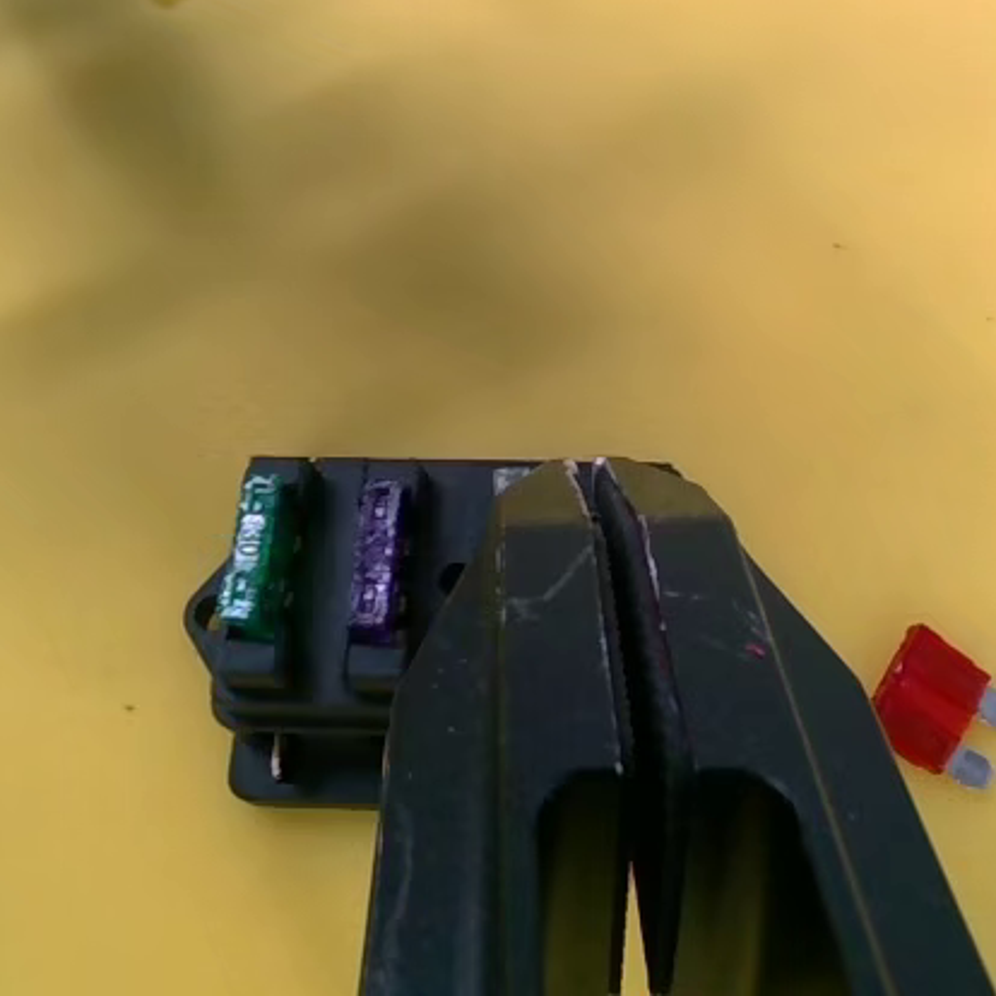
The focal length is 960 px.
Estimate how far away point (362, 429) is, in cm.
16.1
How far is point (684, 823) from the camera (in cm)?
6.1
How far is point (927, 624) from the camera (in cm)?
14.7
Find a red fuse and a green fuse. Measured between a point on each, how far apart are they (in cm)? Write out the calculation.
Red fuse: pixel (929, 694), depth ≈ 13.8 cm
Green fuse: pixel (251, 600), depth ≈ 12.5 cm
Gap in the image plane ≈ 9.7 cm
Depth gap = 13.8 - 12.5 = 1.3 cm
Distance = sqrt(gap in the image plane^2 + depth gap^2) = sqrt(9.7^2 + 1.3^2) = 9.8 cm
